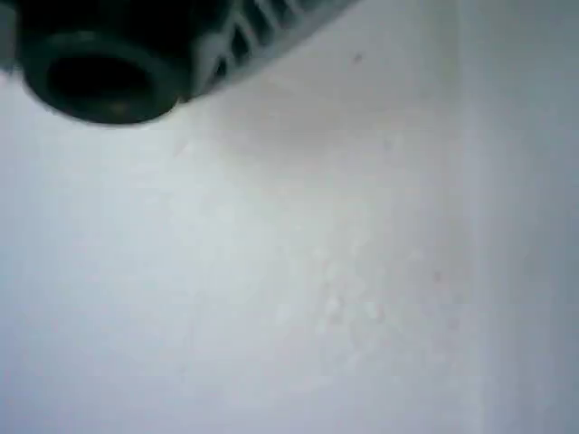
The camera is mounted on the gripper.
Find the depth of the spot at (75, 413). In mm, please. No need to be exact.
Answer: Approx. 161 millimeters.
